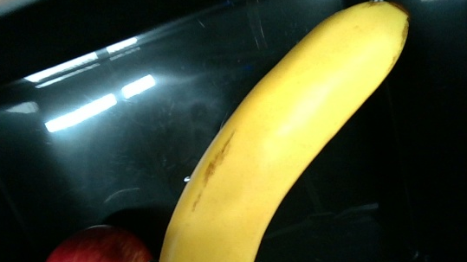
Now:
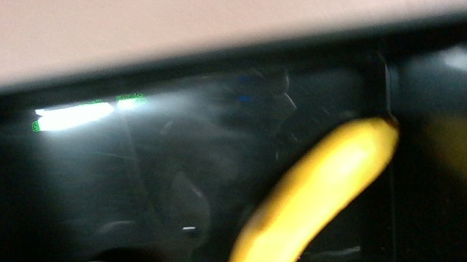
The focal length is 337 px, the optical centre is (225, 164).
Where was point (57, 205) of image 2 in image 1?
[57, 177]
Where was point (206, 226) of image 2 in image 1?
hidden
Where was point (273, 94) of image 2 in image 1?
[250, 23]
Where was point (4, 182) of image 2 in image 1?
[3, 163]
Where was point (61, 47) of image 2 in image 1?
hidden
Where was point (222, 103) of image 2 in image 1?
[200, 42]
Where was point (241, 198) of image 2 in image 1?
hidden
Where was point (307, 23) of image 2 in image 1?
out of view
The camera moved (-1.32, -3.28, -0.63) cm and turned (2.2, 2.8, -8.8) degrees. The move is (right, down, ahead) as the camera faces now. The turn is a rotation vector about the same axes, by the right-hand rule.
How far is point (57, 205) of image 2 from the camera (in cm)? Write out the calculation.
Same point in image 1: (57, 177)
Lens distortion: small
Without the rotation = (57, 177) rotated by (-2.2, -2.8, 8.8) degrees = (35, 163)
Shift in y = 163 − 205 = -42 px
Pixels from centre = 163 − 164 = -1 px
Depth = (focal length × move down − pixels from centre × move ahead) / shift = (337 × (-3.28) − (-1) × (-0.63)) / (-42) = (-1105.36 − 0.63) / (-42) = -1105.99 / (-42) = 26.3 cm
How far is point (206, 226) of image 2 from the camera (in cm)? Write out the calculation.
Same point in image 1: hidden, so can't triangulate
Depth ≈ 25.4 cm
